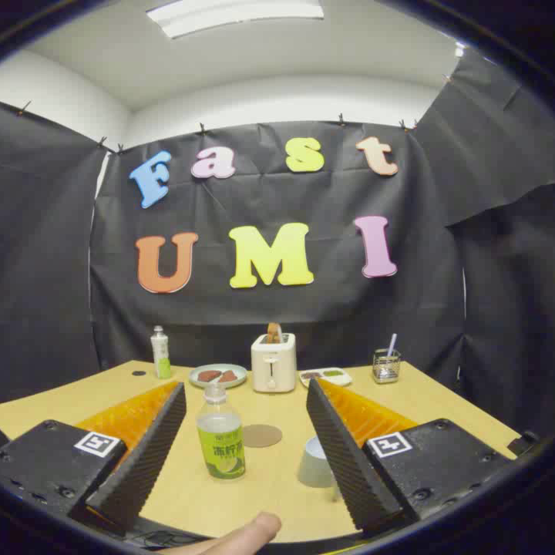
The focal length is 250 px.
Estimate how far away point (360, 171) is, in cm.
98.4
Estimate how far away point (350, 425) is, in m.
0.09
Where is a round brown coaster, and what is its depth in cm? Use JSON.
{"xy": [261, 435], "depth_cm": 41.2}
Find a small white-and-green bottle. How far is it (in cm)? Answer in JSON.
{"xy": [160, 352], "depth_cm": 75.9}
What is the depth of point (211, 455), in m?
0.25
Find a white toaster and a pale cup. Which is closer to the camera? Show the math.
White toaster: pixel (273, 361), depth ≈ 65.2 cm
Pale cup: pixel (315, 463), depth ≈ 23.0 cm
Compare the depths: 23.0 < 65.2
Closer to the camera: pale cup
